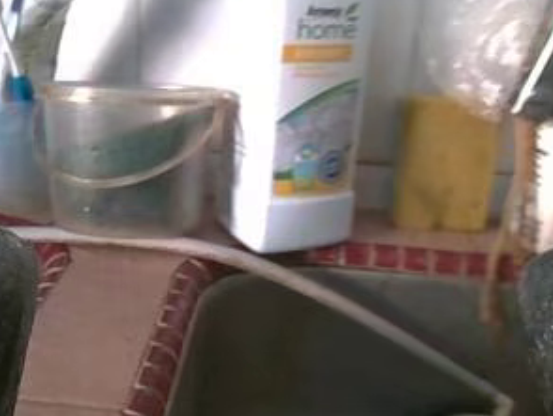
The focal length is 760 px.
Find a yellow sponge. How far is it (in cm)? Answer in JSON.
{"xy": [441, 160], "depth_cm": 50.9}
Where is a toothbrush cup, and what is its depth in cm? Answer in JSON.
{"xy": [6, 123], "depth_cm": 50.2}
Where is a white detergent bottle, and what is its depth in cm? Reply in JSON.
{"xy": [311, 102], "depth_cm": 44.6}
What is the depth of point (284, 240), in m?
0.473
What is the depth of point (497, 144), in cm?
50.3
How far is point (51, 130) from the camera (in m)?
0.454
